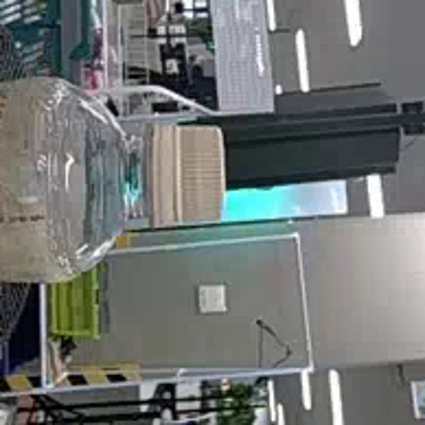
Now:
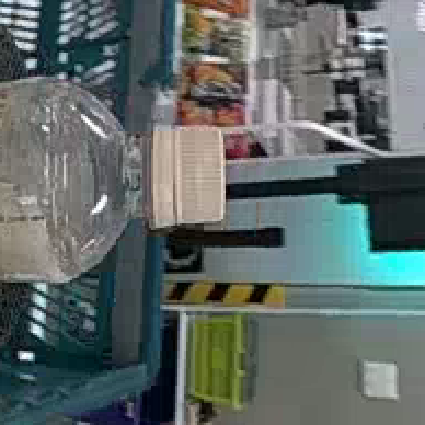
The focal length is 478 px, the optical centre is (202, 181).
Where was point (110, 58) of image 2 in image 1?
[43, 39]
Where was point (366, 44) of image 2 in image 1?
[188, 12]
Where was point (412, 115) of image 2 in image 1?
[233, 81]
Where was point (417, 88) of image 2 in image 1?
[236, 60]
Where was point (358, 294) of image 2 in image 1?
[193, 231]
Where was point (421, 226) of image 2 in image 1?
[241, 168]
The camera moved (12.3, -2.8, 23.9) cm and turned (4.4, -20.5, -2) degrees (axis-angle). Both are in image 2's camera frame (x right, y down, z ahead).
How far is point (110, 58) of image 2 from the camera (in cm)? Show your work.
In image 1: (43, 39)
Lens distortion: small
Without the rotation = (43, 39) rotated by (-4.4, 20.5, 2) degrees = (225, 82)
Disparity in x = 225 - 110 = 115 px
Pixels from centre = 225 - 202 = 23 px
Depth = (focal length × move right - pixels from centre × move ahead) / disparity = (478 × 12.3 - 23 × 23.9) / 115 = (5879.4 - 549.7) / 115 = 5329.7 / 115 = 46.3 cm
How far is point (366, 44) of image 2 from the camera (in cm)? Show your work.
In image 1: (188, 12)
Lens distortion: small
Without the rotation = (188, 12) rotated by (-4.4, 20.5, 2) degrees = (369, 47)
Disparity in x = 369 - 366 = 3 px, too small to triangulate
Estimated depth ≈ 706.4 cm
